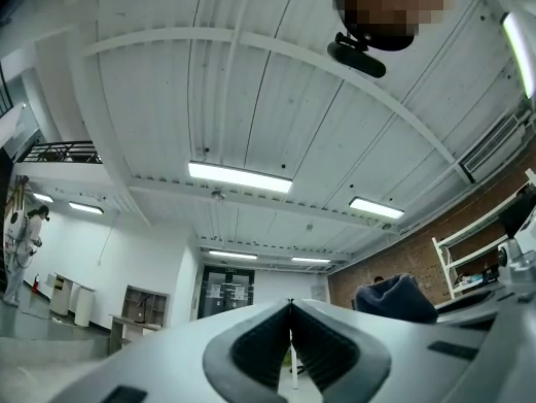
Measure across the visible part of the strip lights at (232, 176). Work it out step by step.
Actual size ≈ 118.3 cm
Edge pixels: (188, 168), (291, 187)
Size in the image = sqrt((291 - 188)^2 + (187 - 168)^2) = 105 px
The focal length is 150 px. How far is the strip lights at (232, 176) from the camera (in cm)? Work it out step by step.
Depth = focal length * actual size / size in the image = 150 * 118.3 / 105 = 169.0 cm
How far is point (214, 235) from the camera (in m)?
3.683
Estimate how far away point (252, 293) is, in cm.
475.1
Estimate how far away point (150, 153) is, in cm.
162.5
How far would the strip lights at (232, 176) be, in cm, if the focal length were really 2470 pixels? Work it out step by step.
Depth = focal length * actual size / size in the image = 2470 * 118.3 / 105 = 2782.9 cm
